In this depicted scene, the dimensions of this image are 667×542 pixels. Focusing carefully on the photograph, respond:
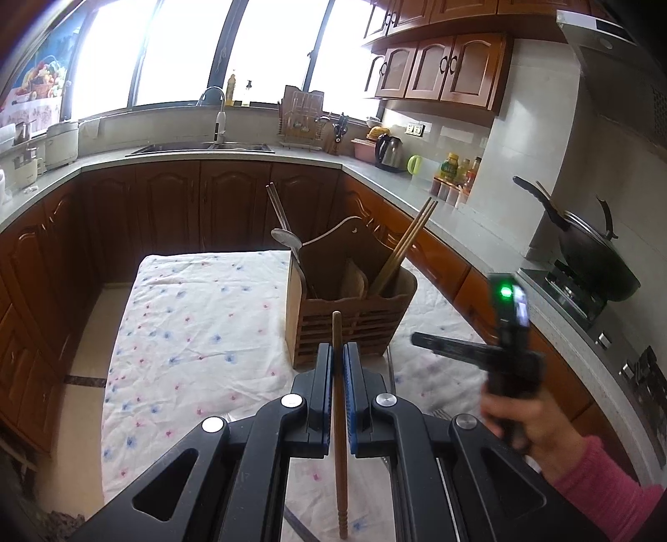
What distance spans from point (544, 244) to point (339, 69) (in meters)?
1.796

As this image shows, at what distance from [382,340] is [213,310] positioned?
0.859 ft

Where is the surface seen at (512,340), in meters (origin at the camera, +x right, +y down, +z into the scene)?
(0.167, 0.052, 0.205)

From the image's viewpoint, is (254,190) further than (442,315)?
Yes

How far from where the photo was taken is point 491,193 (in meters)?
0.792

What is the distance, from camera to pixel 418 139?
4.759ft

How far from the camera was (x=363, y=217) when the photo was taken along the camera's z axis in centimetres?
106.8

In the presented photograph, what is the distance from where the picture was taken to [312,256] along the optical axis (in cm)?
30.8

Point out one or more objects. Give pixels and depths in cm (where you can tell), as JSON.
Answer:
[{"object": "wooden chopstick", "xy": [339, 421]}, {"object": "metal spoon", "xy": [288, 241], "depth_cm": 27.6}, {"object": "grey countertop", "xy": [421, 196]}, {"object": "wooden utensil caddy", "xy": [345, 329]}, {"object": "white flowered cloth", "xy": [196, 329], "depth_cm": 33.3}]

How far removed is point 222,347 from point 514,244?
2.912 feet

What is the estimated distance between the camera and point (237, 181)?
110.1cm

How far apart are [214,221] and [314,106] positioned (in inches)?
36.53

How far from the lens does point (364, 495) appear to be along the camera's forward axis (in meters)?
0.206

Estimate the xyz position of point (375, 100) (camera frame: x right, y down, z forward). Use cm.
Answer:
(28.9, -148.1, 165.8)

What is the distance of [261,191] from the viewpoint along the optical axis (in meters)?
1.178

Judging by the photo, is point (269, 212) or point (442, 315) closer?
point (442, 315)

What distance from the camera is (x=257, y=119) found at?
1.349 meters

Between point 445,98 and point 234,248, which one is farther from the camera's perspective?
point 234,248
